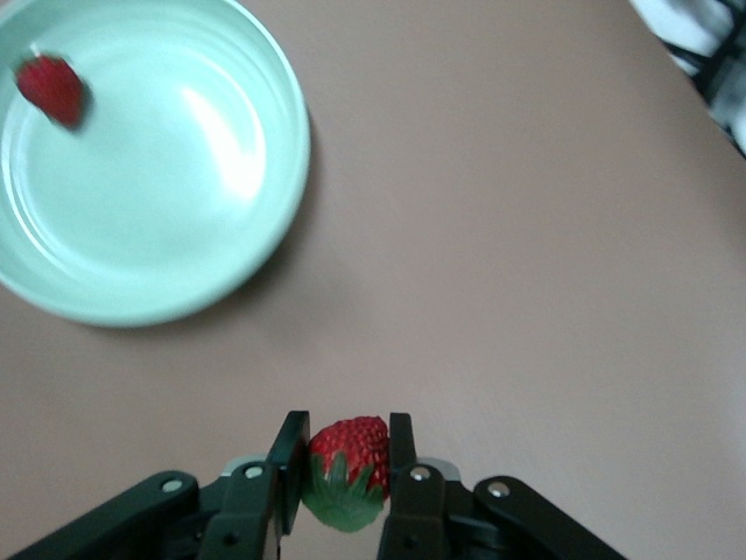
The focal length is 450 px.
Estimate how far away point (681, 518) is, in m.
0.27
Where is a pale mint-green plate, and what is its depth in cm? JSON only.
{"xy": [138, 216], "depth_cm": 26.4}
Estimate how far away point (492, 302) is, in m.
0.27
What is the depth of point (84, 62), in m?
0.27
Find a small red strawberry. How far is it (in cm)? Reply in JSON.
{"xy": [48, 82], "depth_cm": 24.7}
